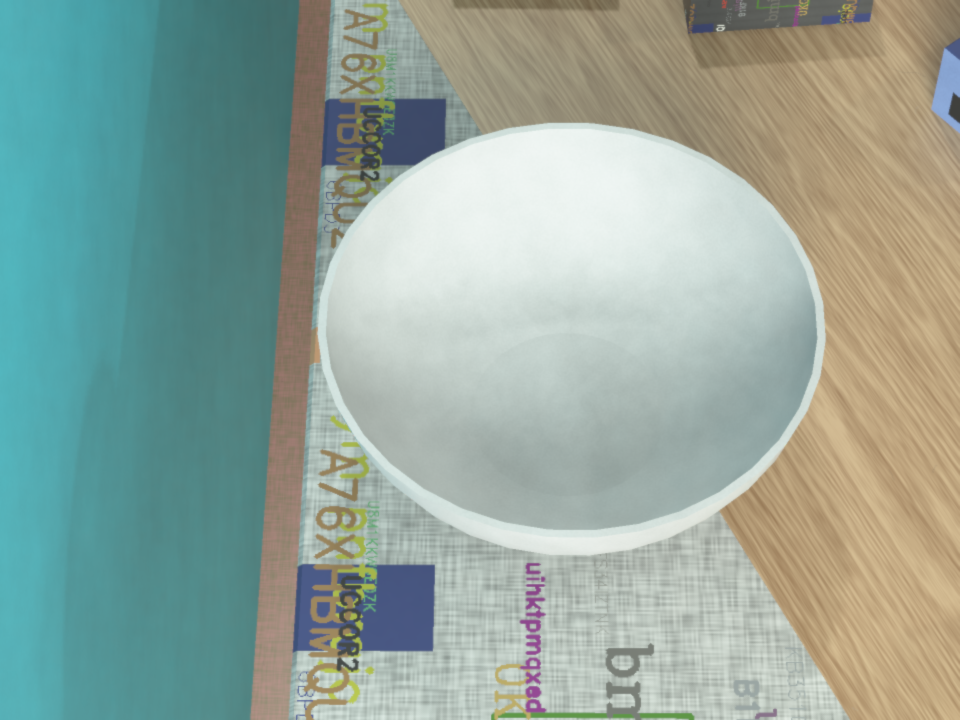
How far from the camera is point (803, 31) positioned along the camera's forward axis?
1085 millimetres

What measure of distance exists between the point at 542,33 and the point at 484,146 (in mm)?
136

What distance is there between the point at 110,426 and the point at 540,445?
0.199m

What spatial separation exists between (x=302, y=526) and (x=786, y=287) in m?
0.205

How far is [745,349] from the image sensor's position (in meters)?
0.961

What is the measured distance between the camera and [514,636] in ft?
3.017

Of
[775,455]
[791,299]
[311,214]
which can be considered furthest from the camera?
[311,214]

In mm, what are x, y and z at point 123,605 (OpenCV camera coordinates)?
(-155, 107, 1083)

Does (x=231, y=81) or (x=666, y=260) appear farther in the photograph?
(x=231, y=81)

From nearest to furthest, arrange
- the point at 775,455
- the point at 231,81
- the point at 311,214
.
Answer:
the point at 775,455 → the point at 231,81 → the point at 311,214

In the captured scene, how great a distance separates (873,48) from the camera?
42.47 inches

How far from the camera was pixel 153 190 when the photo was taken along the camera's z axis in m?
1.169

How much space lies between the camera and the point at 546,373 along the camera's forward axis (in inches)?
38.58

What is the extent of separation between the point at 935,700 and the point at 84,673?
0.332 meters

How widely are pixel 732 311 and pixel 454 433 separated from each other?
0.388 ft

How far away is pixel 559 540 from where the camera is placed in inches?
34.17

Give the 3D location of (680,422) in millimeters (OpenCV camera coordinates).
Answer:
(78, 24, 965)

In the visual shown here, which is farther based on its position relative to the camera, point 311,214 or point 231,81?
point 311,214

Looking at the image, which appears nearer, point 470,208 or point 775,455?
point 775,455

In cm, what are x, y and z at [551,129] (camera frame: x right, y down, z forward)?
(2.8, -9.0, 96.8)

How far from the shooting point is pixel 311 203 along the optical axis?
1842mm

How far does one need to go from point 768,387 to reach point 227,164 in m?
0.600

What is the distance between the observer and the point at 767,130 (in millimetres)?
1054
